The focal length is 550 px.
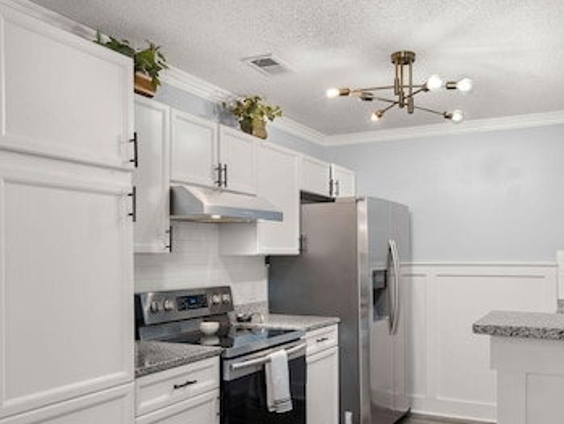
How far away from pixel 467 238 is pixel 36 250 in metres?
3.66

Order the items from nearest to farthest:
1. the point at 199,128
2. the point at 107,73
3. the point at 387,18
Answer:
1. the point at 107,73
2. the point at 387,18
3. the point at 199,128

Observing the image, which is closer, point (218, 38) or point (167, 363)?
point (167, 363)

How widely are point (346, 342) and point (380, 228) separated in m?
0.91

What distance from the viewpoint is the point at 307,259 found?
13.7 ft

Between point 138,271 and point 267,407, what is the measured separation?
1073mm

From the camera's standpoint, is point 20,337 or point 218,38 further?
point 218,38

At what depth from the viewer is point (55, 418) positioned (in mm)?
1928

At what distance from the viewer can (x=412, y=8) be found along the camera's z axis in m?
2.59

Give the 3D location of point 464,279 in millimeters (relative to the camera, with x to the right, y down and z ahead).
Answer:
(1590, 581, 4579)

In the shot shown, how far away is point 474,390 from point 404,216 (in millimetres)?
1619

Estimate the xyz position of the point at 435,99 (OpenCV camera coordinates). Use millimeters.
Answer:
(1136, -822, 4013)

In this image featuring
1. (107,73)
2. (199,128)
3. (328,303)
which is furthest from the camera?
(328,303)

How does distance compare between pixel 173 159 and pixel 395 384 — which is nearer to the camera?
pixel 173 159

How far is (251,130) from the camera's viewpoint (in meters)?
3.85

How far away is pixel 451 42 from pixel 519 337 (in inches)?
75.5

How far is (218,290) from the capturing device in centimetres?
378

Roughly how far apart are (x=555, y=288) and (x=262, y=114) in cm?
268

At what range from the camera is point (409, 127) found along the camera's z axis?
4912 mm

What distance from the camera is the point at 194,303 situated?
353 cm

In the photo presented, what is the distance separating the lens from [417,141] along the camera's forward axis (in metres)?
4.94

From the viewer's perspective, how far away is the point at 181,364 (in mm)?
2486

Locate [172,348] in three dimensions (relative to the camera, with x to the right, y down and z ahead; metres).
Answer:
(-0.54, 0.68, 2.73)
